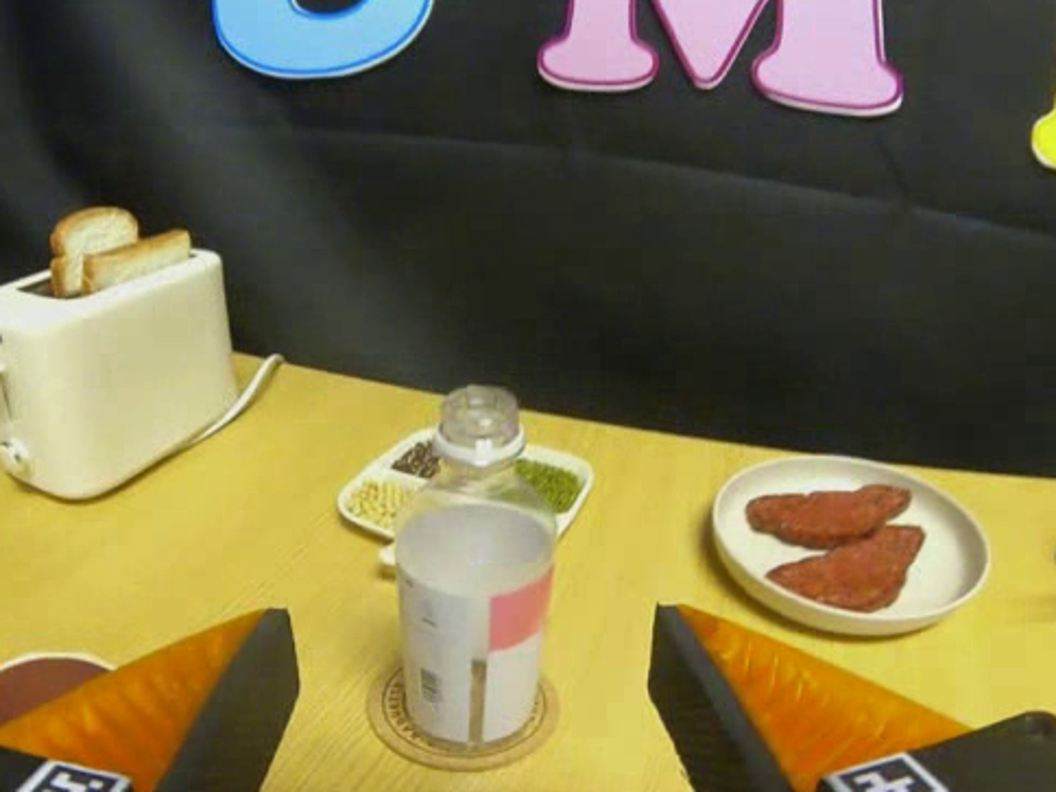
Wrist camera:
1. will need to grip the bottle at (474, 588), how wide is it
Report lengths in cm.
About 5.4 centimeters.
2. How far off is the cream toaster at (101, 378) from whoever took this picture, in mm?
About 460 millimeters.
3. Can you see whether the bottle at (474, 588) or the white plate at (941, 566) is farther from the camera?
The white plate.
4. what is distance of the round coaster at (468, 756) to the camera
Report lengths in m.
About 0.259 meters.
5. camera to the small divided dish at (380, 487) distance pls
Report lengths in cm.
About 49.6 centimeters.
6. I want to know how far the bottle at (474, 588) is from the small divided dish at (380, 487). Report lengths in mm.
About 282 millimeters.
